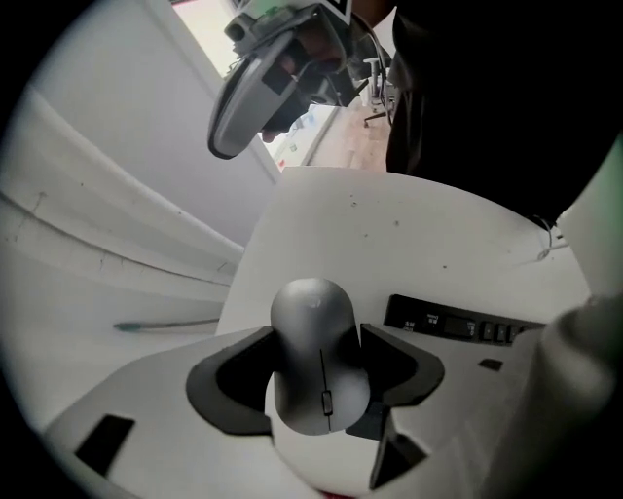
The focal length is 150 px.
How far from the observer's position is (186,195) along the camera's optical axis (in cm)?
51.2

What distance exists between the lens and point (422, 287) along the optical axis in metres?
0.109

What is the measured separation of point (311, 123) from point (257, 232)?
183.8 centimetres

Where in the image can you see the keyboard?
(457, 319)

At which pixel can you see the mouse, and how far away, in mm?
(315, 341), 96 mm

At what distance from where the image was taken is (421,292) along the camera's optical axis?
0.109 metres

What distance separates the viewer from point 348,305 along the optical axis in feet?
0.370

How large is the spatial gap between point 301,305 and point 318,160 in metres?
1.399

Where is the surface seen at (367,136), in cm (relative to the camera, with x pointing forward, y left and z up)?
(115.7, -51.6, 111.4)

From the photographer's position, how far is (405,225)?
130mm

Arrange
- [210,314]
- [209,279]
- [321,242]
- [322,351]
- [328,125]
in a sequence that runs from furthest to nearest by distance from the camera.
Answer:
[328,125] → [210,314] → [209,279] → [321,242] → [322,351]

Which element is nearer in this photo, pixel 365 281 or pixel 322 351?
pixel 322 351

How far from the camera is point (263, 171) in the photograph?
2.828ft

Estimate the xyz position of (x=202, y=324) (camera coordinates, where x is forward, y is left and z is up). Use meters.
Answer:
(0.635, 0.596, -0.386)

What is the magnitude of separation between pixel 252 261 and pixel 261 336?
9.3 cm

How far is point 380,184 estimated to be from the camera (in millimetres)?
150

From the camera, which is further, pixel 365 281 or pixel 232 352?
pixel 365 281

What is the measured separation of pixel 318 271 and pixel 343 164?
4.135 ft

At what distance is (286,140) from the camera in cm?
130.6
